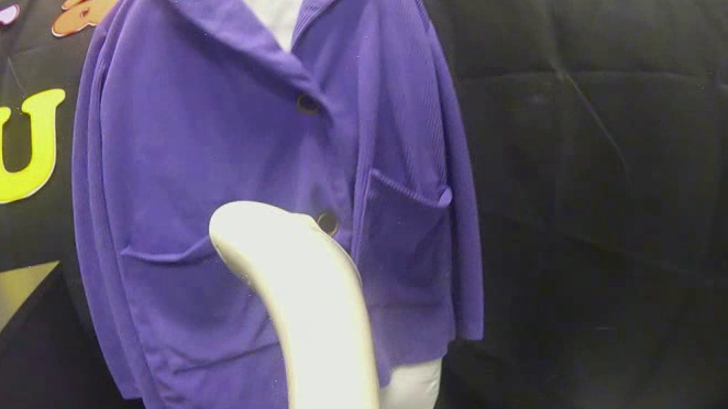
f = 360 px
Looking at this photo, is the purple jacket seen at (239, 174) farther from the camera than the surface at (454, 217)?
No
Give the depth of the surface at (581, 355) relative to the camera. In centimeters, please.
Roughly 59.2 cm.
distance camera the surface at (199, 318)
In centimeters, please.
The depth is 29.1 cm.
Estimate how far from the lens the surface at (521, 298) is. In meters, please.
That's 0.739 m.
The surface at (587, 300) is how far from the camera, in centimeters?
About 59.2 cm.
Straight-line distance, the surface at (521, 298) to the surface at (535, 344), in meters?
0.128 m
